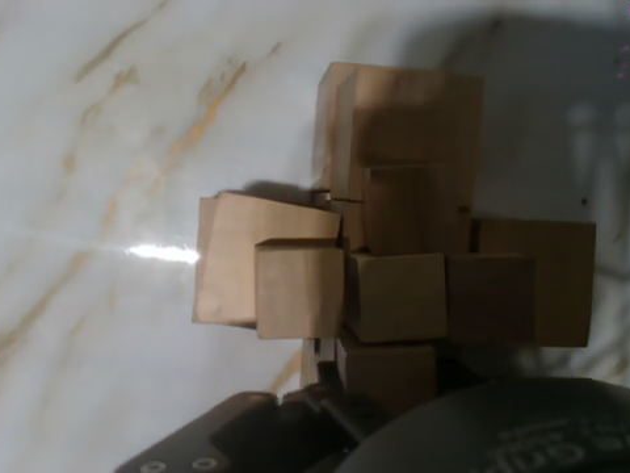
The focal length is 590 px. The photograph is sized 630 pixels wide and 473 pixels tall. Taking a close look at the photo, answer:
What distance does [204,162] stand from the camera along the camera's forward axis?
32.6 centimetres

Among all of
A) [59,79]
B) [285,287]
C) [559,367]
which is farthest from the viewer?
[559,367]

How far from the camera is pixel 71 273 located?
32.1 cm

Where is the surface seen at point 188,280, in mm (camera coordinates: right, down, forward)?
(-71, 25, 329)

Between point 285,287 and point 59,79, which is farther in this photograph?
point 59,79

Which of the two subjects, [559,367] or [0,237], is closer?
[0,237]

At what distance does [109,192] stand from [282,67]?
11.7cm

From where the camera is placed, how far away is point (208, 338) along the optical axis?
332 mm

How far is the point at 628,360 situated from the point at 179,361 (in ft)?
0.859

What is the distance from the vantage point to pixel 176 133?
12.73 inches

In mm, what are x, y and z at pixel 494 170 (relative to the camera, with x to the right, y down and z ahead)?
(101, -38, 344)

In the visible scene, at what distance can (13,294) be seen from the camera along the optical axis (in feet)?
1.045

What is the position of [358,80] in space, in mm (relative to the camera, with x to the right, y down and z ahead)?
(17, -59, 226)

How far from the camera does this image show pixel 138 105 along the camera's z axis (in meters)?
0.320

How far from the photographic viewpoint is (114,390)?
328 mm

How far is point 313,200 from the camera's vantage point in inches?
12.71

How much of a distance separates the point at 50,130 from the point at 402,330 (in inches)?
8.85

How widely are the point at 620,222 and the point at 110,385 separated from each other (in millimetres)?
305

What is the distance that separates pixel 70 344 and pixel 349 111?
206 millimetres

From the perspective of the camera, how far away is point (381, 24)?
33.2 centimetres

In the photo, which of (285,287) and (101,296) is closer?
(285,287)

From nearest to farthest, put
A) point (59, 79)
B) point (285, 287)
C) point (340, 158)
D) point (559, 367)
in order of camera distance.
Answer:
point (285, 287), point (340, 158), point (59, 79), point (559, 367)

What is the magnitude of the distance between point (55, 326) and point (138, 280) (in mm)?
52
